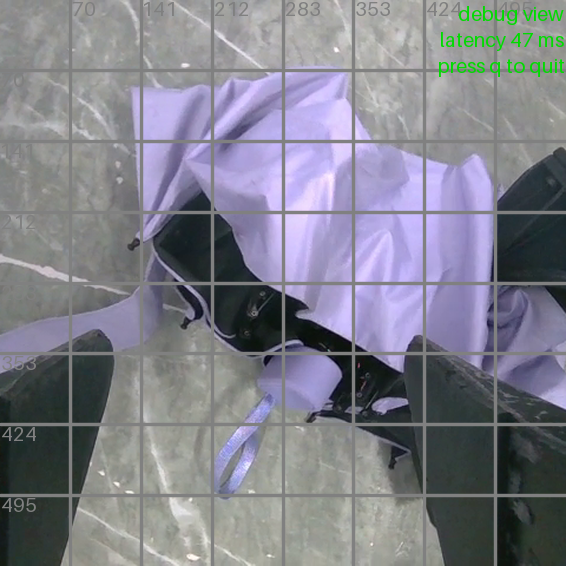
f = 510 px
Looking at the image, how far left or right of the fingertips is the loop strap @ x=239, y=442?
1.7 centimetres to the left or so.
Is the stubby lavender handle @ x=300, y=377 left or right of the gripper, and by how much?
That's 1.6 centimetres to the right.
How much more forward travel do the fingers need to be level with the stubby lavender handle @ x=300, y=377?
The stubby lavender handle @ x=300, y=377: 4.3 centimetres.
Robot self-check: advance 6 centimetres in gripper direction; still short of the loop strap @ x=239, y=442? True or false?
False.
